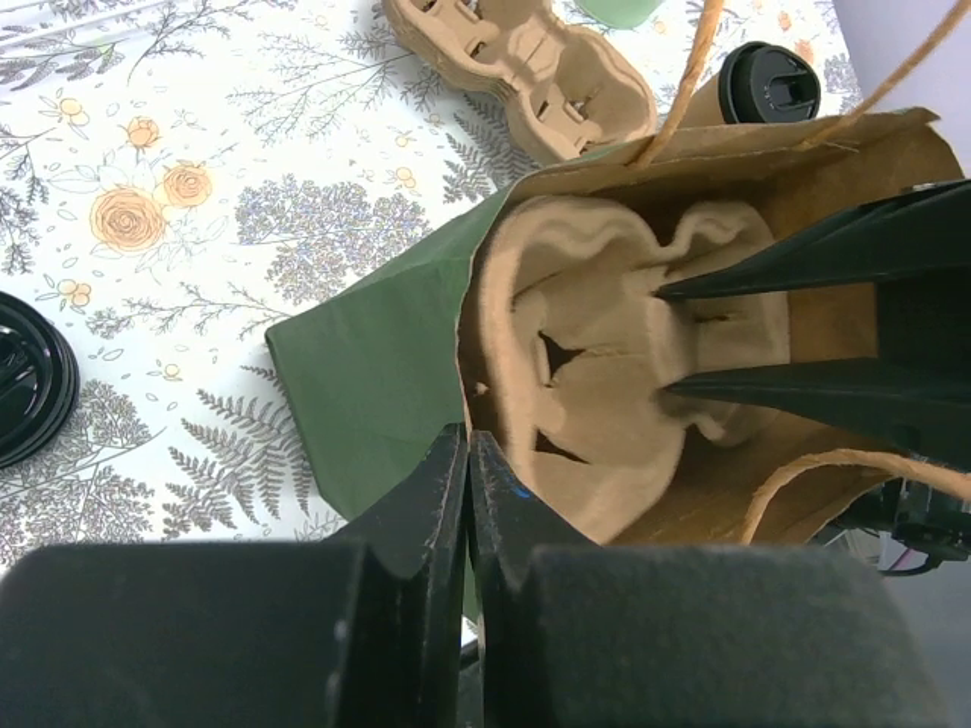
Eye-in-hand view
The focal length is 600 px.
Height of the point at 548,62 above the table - 0.06m.
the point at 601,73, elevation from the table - 0.05m.
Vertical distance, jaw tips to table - 0.25m.
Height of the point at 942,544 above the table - 0.11m.
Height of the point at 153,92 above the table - 0.00m.
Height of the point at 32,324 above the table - 0.04m.
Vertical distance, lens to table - 0.39m.
